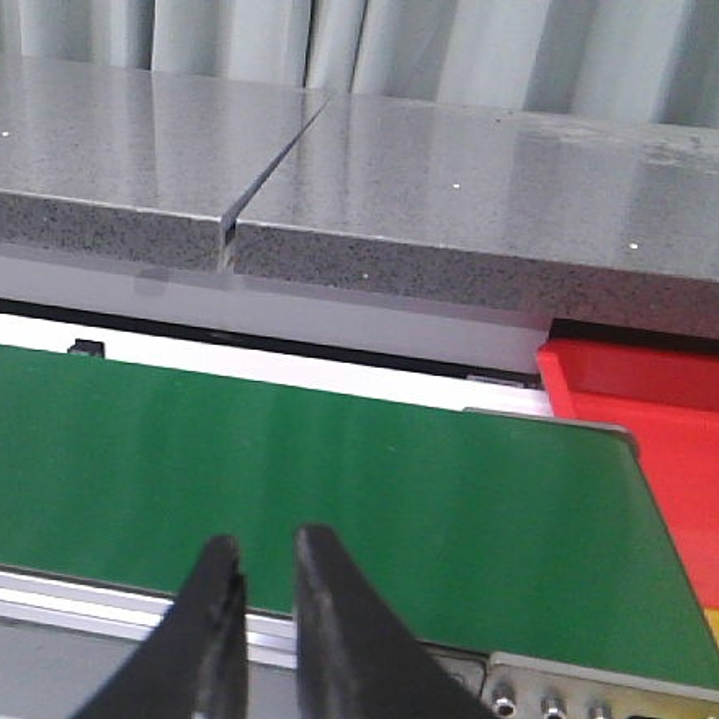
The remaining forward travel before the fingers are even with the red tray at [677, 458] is 342 mm.
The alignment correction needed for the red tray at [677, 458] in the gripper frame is 244 mm right and 148 mm down.
